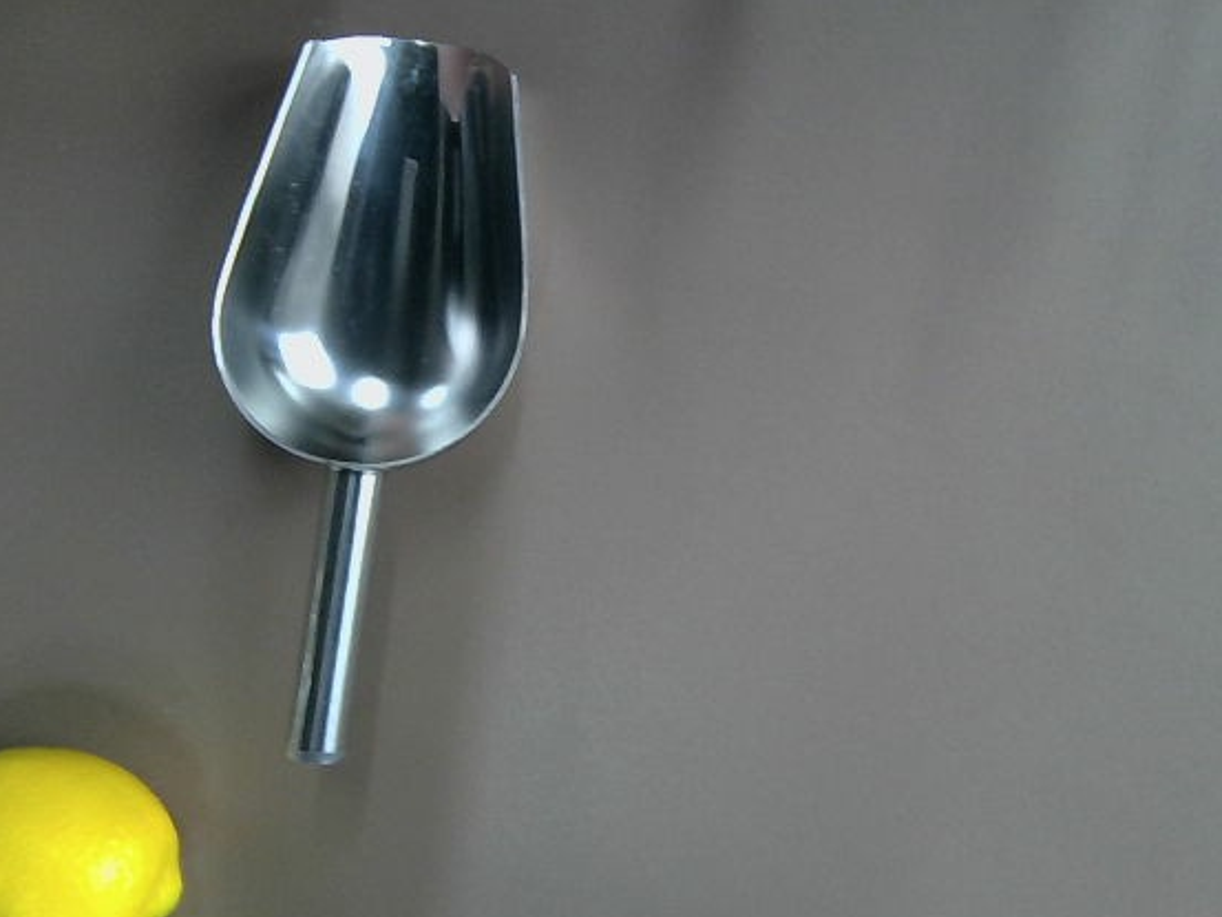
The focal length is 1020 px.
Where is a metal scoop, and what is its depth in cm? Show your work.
Location: (370, 290)
Edges: (214, 348), (468, 433)
Apparent size = sqrt((468 - 214)^2 + (433 - 348)^2) = 268 px
Physical size: about 8.2 cm
Depth = focal length * physical size / apparent size = 1020 * 8.2 / 268 = 31.2 cm
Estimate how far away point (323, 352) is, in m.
0.331
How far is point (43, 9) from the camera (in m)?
0.346
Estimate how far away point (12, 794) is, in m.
0.331
